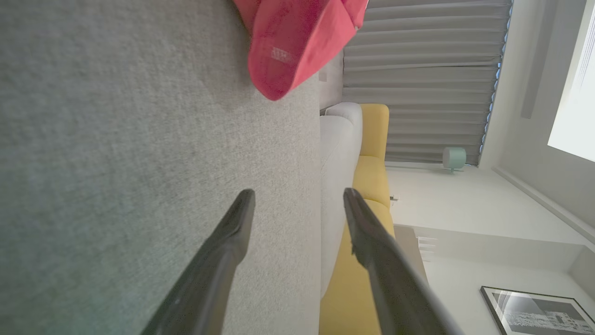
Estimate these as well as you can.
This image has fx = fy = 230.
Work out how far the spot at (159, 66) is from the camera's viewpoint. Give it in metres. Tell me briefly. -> Along the camera's viewing axis, the spot at (159, 66) is 0.085 metres out.
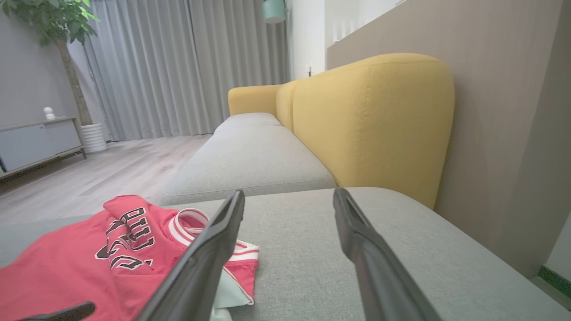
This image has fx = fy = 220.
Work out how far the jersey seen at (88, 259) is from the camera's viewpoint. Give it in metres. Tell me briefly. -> Along the camera's viewing axis, the jersey seen at (88, 259) is 0.303 metres out.
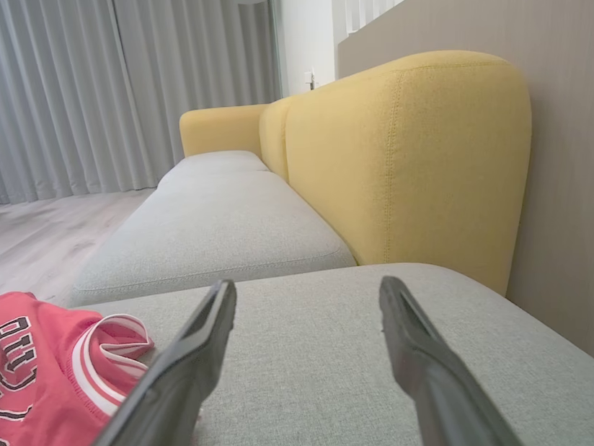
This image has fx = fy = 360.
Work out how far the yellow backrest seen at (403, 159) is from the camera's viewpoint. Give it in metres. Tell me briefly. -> Along the camera's viewing axis, the yellow backrest seen at (403, 159) is 0.648 metres out.
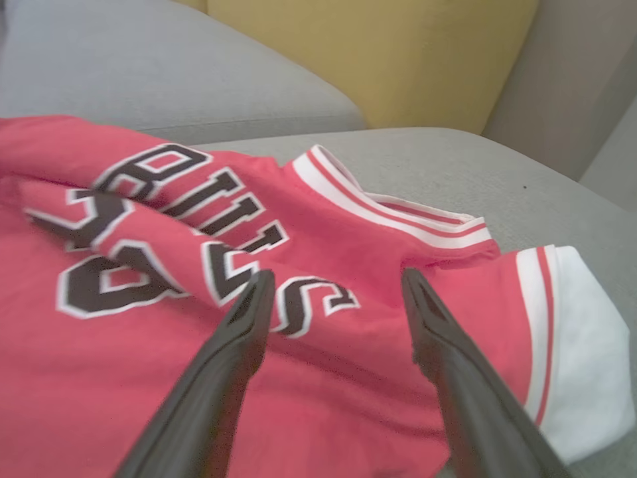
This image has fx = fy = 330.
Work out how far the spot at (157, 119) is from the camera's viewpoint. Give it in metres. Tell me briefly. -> Along the camera's viewing axis, the spot at (157, 119) is 0.422 metres out.
